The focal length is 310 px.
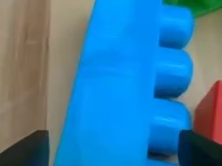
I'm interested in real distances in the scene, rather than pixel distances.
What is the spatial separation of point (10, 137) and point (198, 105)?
0.10 meters

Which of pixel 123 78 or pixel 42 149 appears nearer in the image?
pixel 42 149

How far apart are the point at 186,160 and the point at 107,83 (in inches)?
2.30

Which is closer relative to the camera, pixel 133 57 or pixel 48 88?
pixel 133 57

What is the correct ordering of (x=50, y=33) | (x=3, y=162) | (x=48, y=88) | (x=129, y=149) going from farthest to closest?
(x=50, y=33) > (x=48, y=88) > (x=129, y=149) > (x=3, y=162)

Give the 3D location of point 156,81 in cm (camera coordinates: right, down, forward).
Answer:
(2.2, -0.1, 15.4)

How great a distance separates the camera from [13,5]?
0.21 meters

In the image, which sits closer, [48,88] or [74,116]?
[74,116]

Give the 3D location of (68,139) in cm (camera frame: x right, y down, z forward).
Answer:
(-1.8, 2.4, 13.0)

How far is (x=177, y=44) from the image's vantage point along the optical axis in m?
0.17

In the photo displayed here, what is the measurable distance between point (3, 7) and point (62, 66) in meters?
0.07

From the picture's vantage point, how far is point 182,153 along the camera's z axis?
0.10 m

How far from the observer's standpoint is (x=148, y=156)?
14.9cm

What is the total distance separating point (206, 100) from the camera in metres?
0.16

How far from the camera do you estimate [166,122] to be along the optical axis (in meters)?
0.14

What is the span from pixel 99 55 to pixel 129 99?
0.090 ft

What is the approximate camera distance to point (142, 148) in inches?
5.20

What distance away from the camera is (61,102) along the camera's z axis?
175 millimetres

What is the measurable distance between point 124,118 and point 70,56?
0.230ft

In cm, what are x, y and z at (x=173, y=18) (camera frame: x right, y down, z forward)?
(3.3, -3.5, 17.3)

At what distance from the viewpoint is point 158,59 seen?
0.517ft

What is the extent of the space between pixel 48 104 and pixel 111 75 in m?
0.05

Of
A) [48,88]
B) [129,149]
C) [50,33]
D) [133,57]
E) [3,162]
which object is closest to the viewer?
[3,162]
